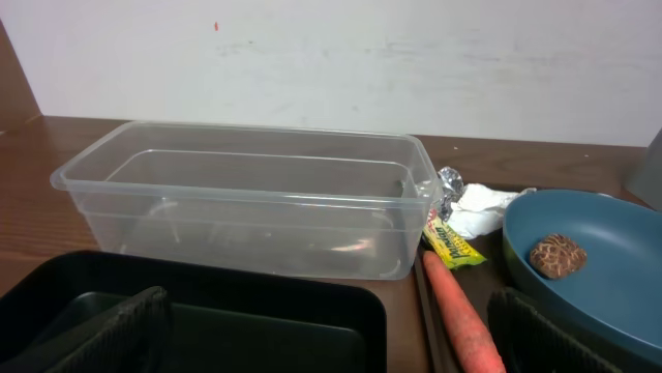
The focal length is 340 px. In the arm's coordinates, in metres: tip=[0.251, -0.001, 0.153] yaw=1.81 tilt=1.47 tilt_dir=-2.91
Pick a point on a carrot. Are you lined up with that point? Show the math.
Carrot: at (461, 317)
Where the gripper would land, going straight down: below the picture
Offset right in the picture ≈ 0.107 m
Offset up in the picture ≈ 0.102 m
Picture right, in the arm's axes = (cos(yaw), sin(yaw)) = (cos(1.81), sin(1.81)) = (-0.237, 0.972)
Picture up, in the arm's axes = (-sin(yaw), cos(yaw)) = (-0.972, -0.237)
Move = offset right × picture right + offset up × picture up = 0.107 × (-0.237, 0.972) + 0.102 × (-0.972, -0.237) = (-0.125, 0.080) m
Goal = tip + move = (0.251, -0.001) + (-0.125, 0.080) = (0.126, 0.079) m
Distance to move = √((-0.125)² + 0.080²) = 0.148 m
Lined up (within 0.02 m)? 0.148 ≥ 0.02, so no
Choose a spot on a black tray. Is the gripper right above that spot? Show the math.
Black tray: at (207, 321)
Where the gripper would land, going straight down: below the picture
Offset right in the picture ≈ -0.092 m
Offset up in the picture ≈ 0.109 m
Picture right, in the arm's axes = (cos(yaw), sin(yaw)) = (cos(1.81), sin(1.81)) = (-0.237, 0.972)
Picture up, in the arm's axes = (-sin(yaw), cos(yaw)) = (-0.972, -0.237)
Move = offset right × picture right + offset up × picture up = -0.092 × (-0.237, 0.972) + 0.109 × (-0.972, -0.237) = (-0.084, -0.115) m
Goal = tip + move = (0.251, -0.001) + (-0.084, -0.115) = (0.167, -0.116) m
Distance to move = √((-0.084)² + (-0.115)²) = 0.142 m
Lined up (within 0.02 m)? 0.142 ≥ 0.02, so no
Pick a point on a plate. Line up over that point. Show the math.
Plate: at (590, 258)
Where the gripper would land, going straight down: below the picture
Offset right in the picture ≈ 0.280 m
Offset up in the picture ≈ 0.194 m
Picture right, in the arm's axes = (cos(yaw), sin(yaw)) = (cos(1.81), sin(1.81)) = (-0.237, 0.972)
Picture up, in the arm's axes = (-sin(yaw), cos(yaw)) = (-0.972, -0.237)
Move = offset right × picture right + offset up × picture up = 0.280 × (-0.237, 0.972) + 0.194 × (-0.972, -0.237) = (-0.255, 0.226) m
Goal = tip + move = (0.251, -0.001) + (-0.255, 0.226) = (-0.004, 0.225) m
Distance to move = √((-0.255)² + 0.226²) = 0.341 m
Already lined up (within 0.02 m)? 0.341 ≥ 0.02, so no
